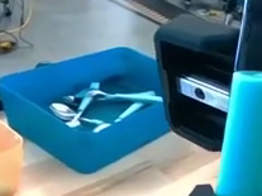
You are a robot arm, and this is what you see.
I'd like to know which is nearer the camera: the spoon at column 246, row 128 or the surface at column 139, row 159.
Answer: spoon at column 246, row 128
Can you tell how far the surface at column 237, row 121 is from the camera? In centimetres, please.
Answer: 9.5
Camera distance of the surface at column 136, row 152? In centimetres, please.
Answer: 58.3
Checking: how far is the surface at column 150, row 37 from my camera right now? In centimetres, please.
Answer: 375.1
